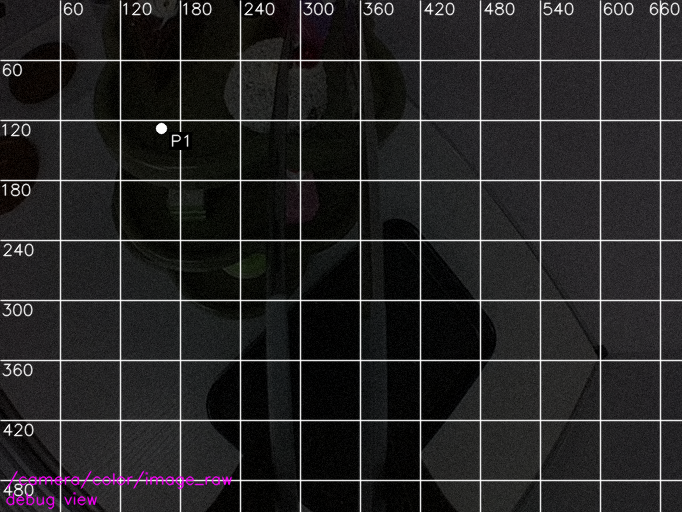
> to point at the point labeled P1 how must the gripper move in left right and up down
8.9 centimeters left and 7.3 centimeters up
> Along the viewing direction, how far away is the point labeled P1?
17.1 centimeters
